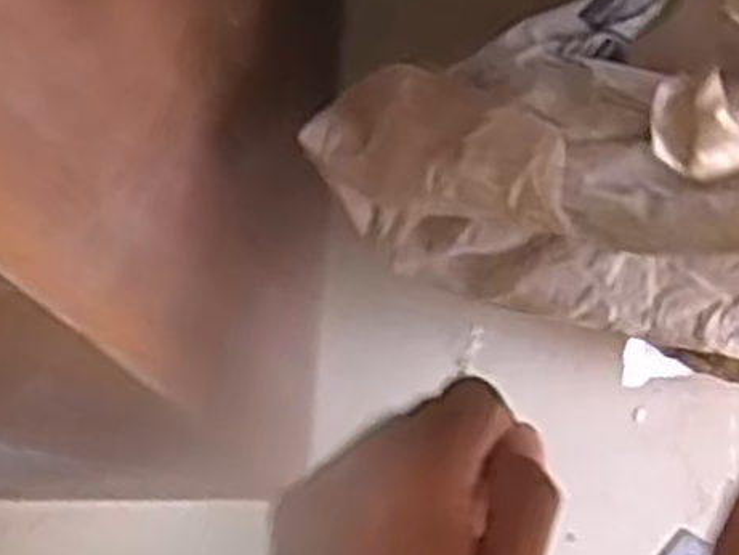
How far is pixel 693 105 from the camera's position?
1.143 feet

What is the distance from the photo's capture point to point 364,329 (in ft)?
2.23

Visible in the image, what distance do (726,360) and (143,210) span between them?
0.22m

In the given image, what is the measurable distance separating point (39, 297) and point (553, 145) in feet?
0.53

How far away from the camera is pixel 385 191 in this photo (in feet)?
1.47

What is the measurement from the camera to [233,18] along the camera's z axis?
54.0cm

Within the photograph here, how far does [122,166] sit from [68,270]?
0.05 m

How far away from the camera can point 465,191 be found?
1.375 ft

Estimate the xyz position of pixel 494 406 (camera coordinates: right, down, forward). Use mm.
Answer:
(46, 47, 458)

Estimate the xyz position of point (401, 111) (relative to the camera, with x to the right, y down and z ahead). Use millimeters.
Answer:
(12, -59, 453)

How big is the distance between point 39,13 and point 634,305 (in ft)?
0.78

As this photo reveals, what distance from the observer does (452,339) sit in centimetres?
67.8

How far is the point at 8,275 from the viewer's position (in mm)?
353

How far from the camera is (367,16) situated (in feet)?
2.60

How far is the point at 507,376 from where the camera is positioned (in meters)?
0.67

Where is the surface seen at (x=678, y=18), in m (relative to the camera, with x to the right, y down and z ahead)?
(0.102, -0.085, 0.406)

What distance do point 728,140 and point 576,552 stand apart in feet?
1.09
